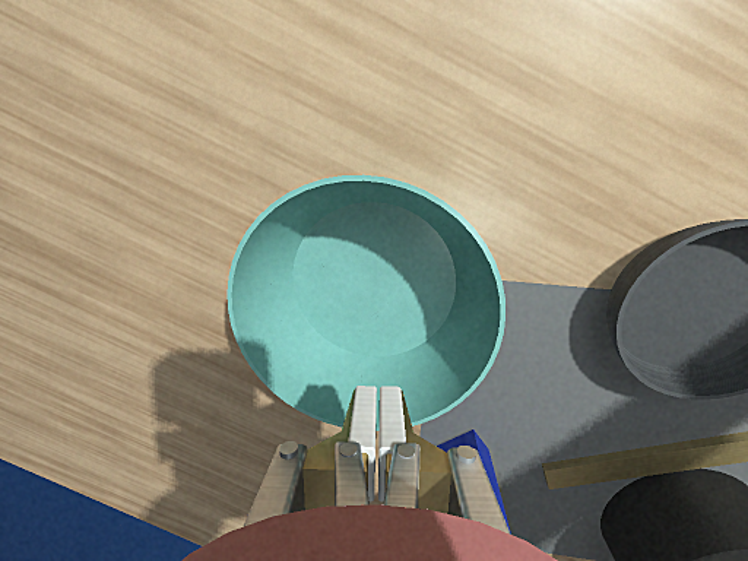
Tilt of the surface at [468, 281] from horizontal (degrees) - 68 deg
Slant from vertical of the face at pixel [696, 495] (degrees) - 0 deg
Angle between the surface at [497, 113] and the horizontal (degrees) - 0 deg
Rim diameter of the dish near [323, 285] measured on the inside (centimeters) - 12 centimeters
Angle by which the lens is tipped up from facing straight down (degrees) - 21 deg
